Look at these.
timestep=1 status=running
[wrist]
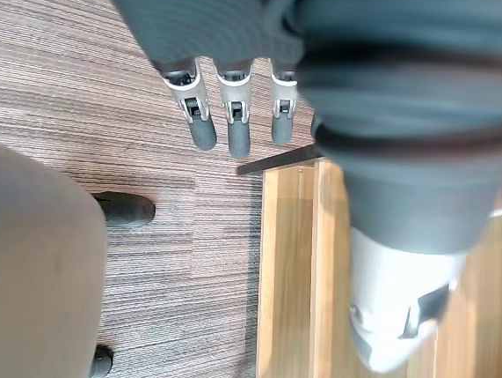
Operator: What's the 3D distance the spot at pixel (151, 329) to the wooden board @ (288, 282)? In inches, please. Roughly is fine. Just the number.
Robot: 12
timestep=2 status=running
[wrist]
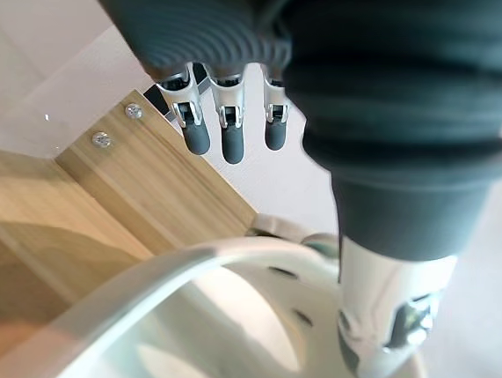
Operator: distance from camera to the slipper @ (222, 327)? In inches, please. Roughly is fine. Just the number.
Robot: 5
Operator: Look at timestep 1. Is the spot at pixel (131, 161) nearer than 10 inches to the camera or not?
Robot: nope
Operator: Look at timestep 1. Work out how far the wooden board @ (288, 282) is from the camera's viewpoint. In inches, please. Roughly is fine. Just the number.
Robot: 22
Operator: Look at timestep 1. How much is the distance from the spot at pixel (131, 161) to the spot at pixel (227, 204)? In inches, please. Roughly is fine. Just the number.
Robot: 9
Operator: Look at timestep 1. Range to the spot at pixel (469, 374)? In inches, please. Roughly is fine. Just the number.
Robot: 10
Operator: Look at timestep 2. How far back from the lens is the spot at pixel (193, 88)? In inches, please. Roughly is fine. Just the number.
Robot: 5
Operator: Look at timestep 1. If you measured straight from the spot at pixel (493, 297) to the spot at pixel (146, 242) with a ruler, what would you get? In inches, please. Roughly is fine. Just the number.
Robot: 21
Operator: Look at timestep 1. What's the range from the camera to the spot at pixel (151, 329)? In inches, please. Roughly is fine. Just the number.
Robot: 21
